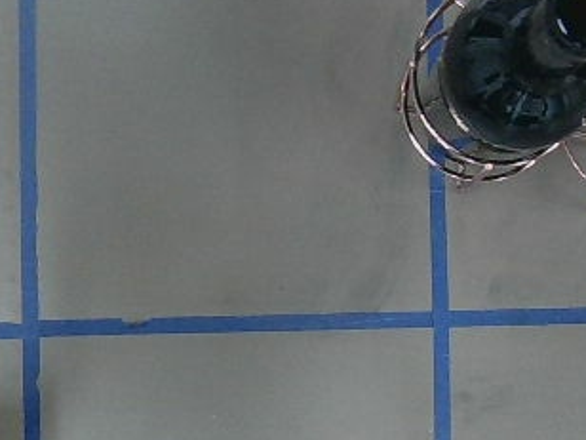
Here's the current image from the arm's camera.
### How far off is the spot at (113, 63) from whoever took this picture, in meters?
Close to 0.543 m.

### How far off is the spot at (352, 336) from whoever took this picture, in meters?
Close to 0.520 m.

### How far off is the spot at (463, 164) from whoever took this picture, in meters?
Close to 0.519 m.

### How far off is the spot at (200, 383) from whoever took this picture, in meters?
Close to 0.524 m.

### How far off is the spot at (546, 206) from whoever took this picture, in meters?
Close to 0.520 m.

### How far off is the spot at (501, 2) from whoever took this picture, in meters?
Close to 0.362 m.

